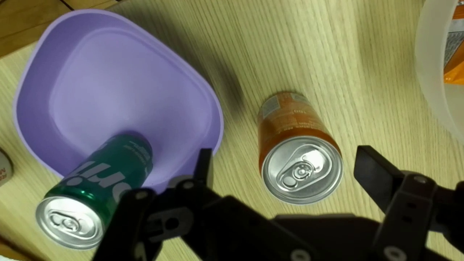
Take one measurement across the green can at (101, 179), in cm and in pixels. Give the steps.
True size ≈ 12.2 cm
Edge pixels: (55, 241), (136, 133)
Apparent size = √((136 - 55)² + (241 - 133)²) = 135 px
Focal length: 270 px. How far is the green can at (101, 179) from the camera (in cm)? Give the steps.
Depth = focal length · true size / apparent size = 270 · 12.2 / 135 = 24.4 cm
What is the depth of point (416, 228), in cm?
8.3
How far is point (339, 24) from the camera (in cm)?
23.6
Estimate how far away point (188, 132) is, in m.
0.28
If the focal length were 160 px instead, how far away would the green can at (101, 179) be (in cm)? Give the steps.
Depth = focal length · true size / apparent size = 160 · 12.2 / 135 = 14.5 cm
